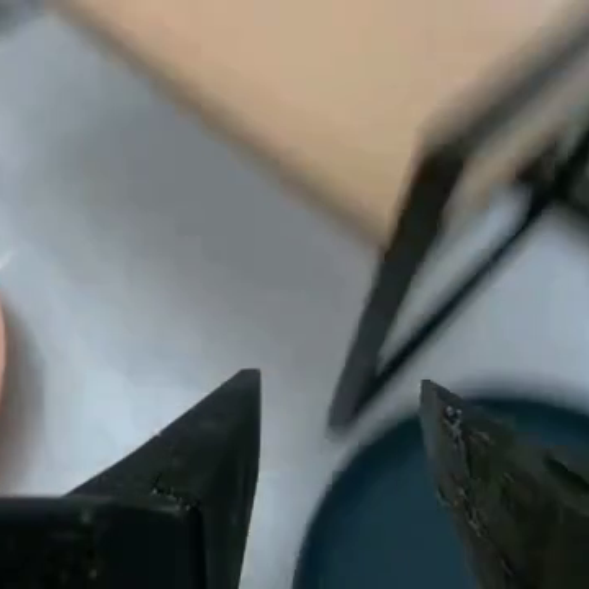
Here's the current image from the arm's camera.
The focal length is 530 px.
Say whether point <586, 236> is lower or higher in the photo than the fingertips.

higher

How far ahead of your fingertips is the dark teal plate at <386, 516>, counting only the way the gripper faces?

8.3cm

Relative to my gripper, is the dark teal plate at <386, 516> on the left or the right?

right

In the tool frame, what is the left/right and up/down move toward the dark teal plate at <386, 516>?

right 3.4cm / down 11.1cm

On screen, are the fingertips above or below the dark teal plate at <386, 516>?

above

